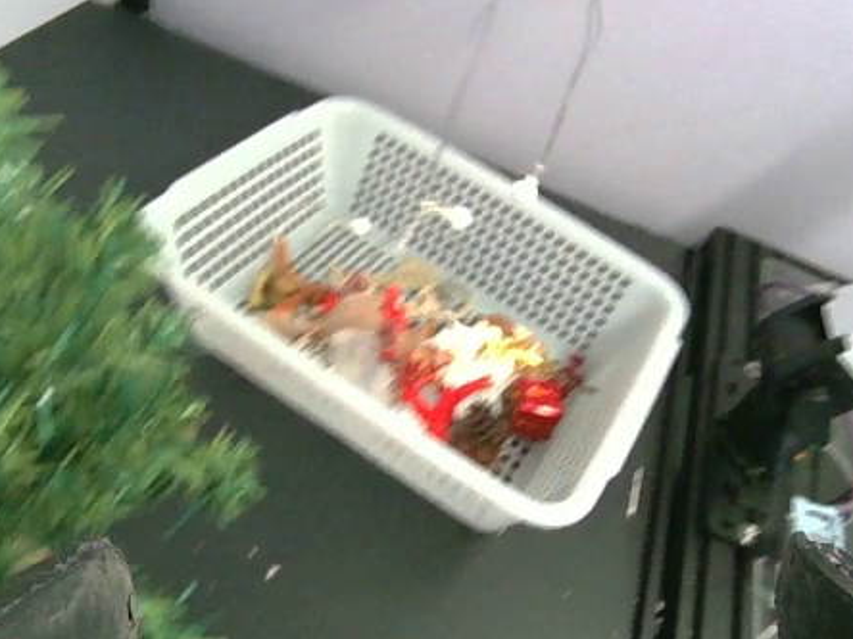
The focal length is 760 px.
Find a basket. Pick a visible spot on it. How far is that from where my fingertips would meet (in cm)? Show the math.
Where the fingertips would meet: at (459, 583), depth ~ 9.6 cm
Basket: at (342, 160), depth ~ 65.8 cm
Ahead = object depth - fingertip depth = 65.8 - 9.6 = 56.2 cm
Right of the fingertips ~ -9.8 cm
Down from the fingertips ~ -17.6 cm
Total distance = sqrt(ahead**2 + right**2 + down**2) = sqrt(56.2**2 + (-9.8)**2 + (-17.6)**2) = 59.7 cm
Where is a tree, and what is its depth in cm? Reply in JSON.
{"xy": [18, 409], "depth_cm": 19.2}
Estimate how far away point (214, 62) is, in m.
0.814
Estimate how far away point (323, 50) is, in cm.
86.7
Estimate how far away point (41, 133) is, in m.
0.669
